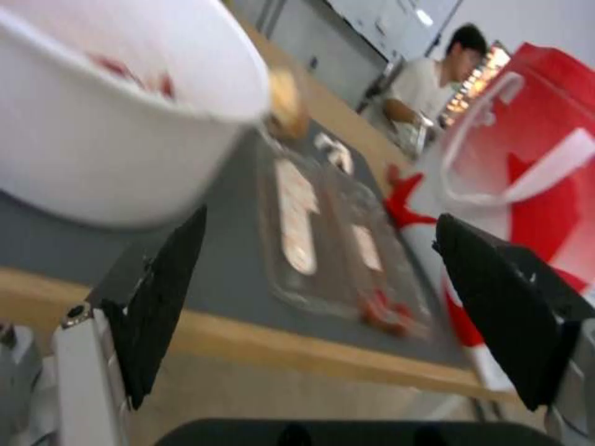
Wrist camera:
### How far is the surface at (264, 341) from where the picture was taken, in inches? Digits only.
9.1

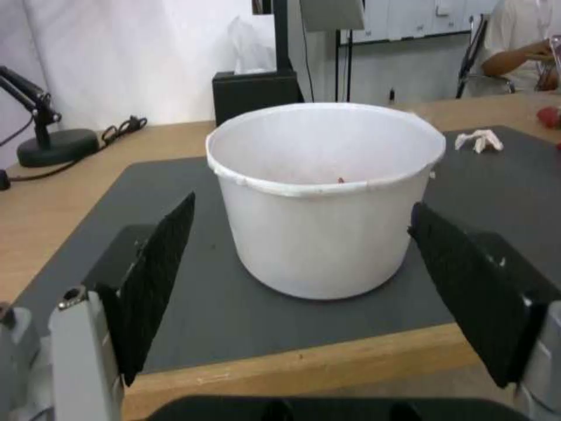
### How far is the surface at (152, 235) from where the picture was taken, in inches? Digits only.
3.7

